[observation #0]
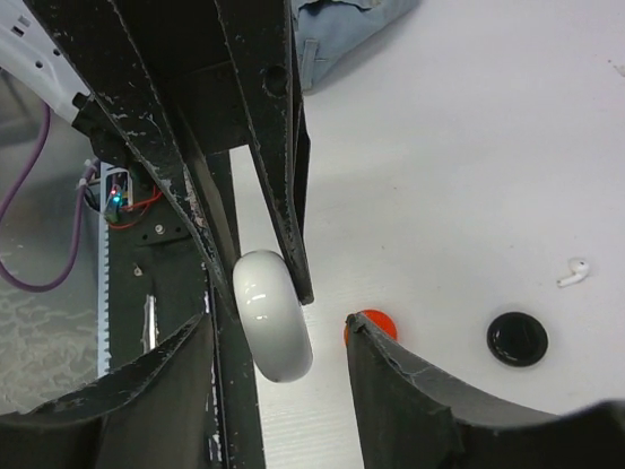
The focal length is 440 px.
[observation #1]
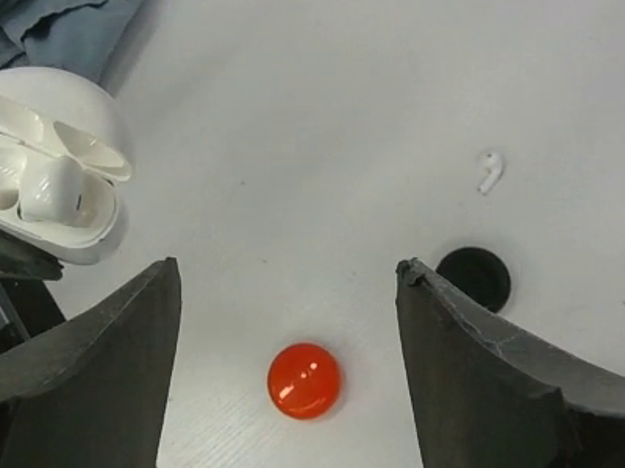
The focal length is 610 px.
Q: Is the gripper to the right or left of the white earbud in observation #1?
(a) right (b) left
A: a
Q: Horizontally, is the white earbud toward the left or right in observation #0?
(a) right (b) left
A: a
